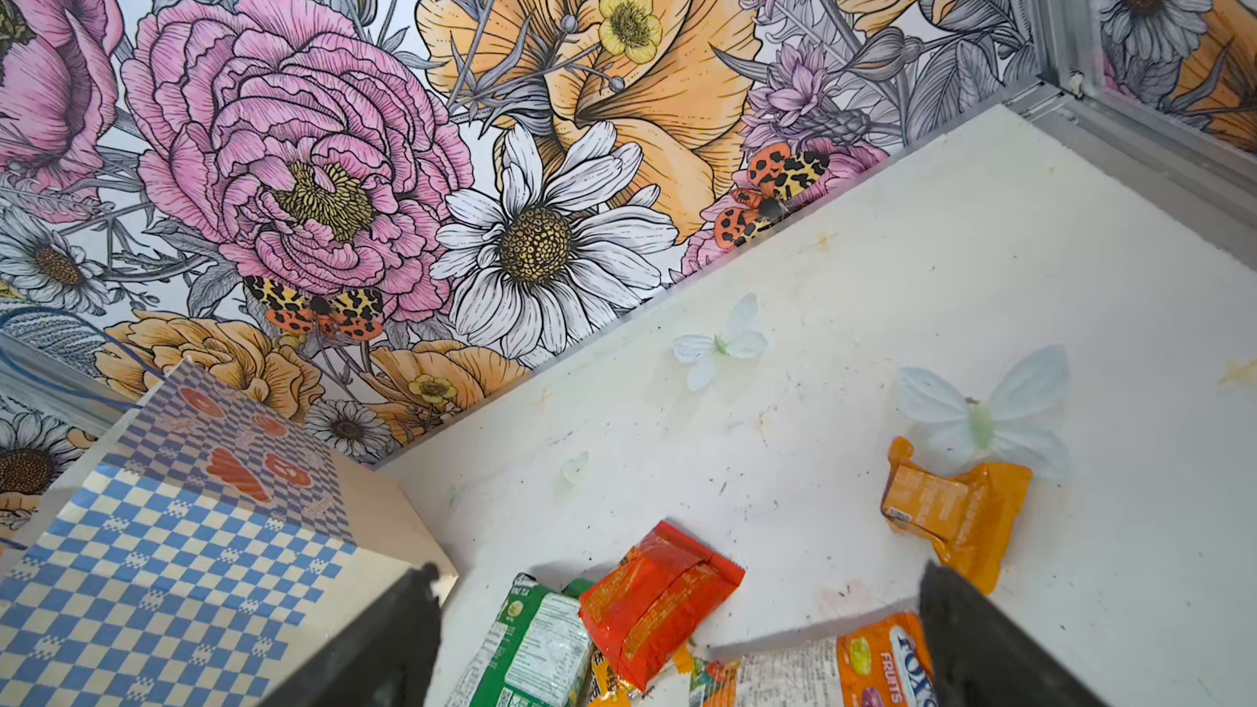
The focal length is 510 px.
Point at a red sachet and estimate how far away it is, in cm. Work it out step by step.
Position in the image: (642, 609)
Endpoints: (618, 566), (692, 633)
Apparent span = √((692 − 618)² + (633 − 566)²) = 100 px
True span ≈ 6.6 cm
Depth = focal length × true span / apparent span = 510 × 6.6 / 100 = 33.7 cm
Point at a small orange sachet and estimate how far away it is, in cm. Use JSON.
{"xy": [958, 511], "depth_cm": 28.9}
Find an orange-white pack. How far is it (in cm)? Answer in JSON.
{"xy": [836, 686], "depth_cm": 26.0}
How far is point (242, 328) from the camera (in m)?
0.660
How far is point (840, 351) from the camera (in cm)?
42.6
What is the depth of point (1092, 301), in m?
0.336
